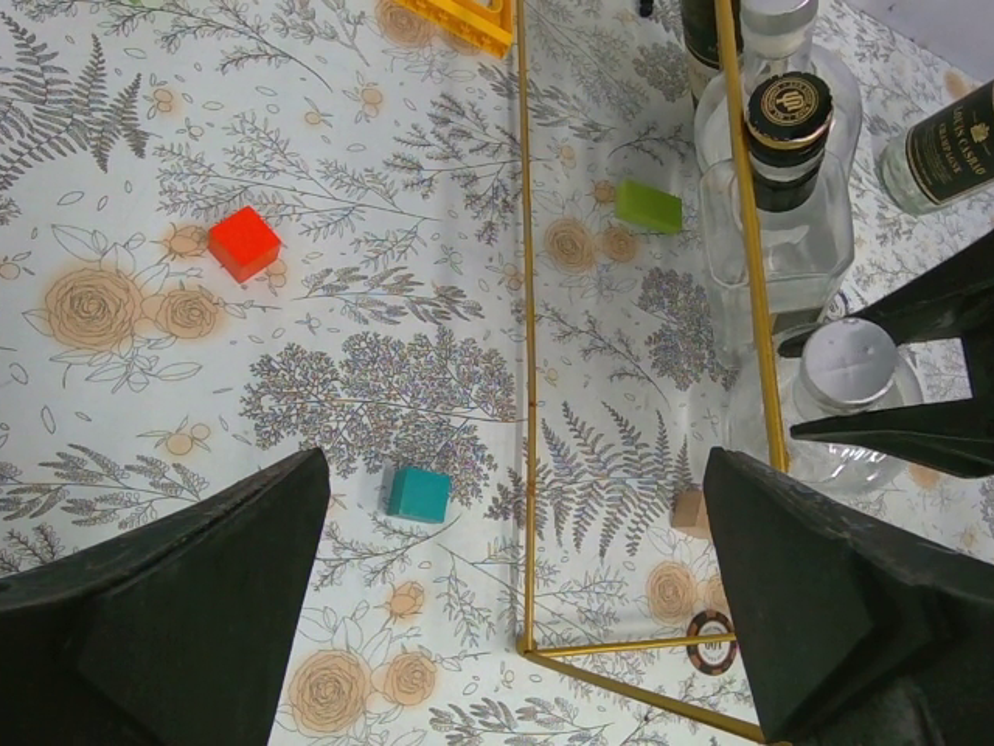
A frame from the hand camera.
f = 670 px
If a gripper meant to grasp the leftmost of the red cube seen at (241, 240) or the teal cube seen at (420, 488) in the image slipped onto the other one, which did it end up grasping?
=> the teal cube
When handing tools across in bottom-to-top image order, which of the teal cube seen at (420, 488) or the green cube seen at (648, 209) passes over first?
=> the teal cube
To crop the red cube seen at (241, 240) out of the photo while keeping the teal cube seen at (420, 488), which edge should you trim from: bottom or top?
=> top
